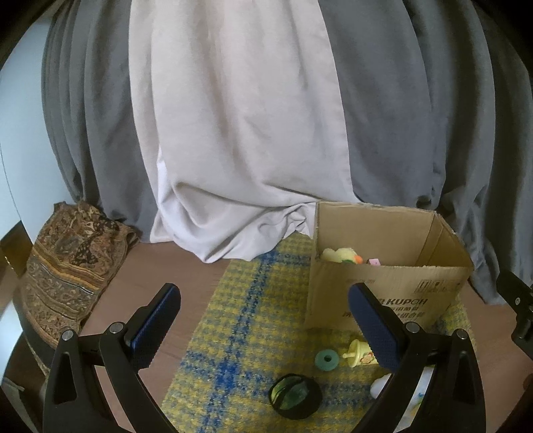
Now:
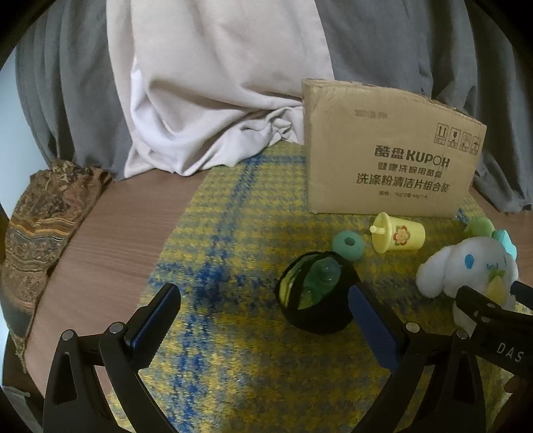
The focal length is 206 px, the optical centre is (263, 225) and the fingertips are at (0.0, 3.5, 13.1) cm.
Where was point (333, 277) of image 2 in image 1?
[302, 396]
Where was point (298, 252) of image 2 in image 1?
[290, 360]
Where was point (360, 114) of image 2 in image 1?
[351, 281]
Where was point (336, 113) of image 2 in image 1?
[331, 281]
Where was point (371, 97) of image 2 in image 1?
[362, 271]
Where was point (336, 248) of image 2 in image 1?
[317, 362]
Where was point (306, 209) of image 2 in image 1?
[303, 322]
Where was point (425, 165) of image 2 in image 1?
[403, 305]
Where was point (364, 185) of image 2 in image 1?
[349, 318]
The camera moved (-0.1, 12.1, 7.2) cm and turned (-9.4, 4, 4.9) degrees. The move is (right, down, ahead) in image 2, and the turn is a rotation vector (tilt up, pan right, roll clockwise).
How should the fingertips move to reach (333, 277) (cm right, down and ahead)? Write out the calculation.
In image 1: (302, 396)
Lens distortion: too large to triangulate
Depth ≈ 12.1 cm
Right of the camera ≈ 4.4 cm
Down from the camera ≈ 3.3 cm
Offset = (right, down, depth) - fingertips = (4.4, 3.3, 12.1) - (0.0, 3.5, 13.1) = (4.4, -0.2, -1.0) cm
Between the fingers? maybe
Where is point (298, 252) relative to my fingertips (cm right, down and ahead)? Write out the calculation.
In image 1: (290, 360)
Lens distortion: too large to triangulate
Depth ≈ 21.1 cm
Right of the camera = (x - centre x) · depth / focal length = (298 - 263) · 21.1 / 206 = 3.6 cm
Down from the camera = (y - centre y) · depth / focal length = (252 - 225) · 21.1 / 206 = 2.8 cm
Offset = (right, down, depth) - fingertips = (3.6, 2.8, 21.1) - (0.0, 3.5, 13.1) = (3.6, -0.7, 8.0) cm
Between the fingers? no
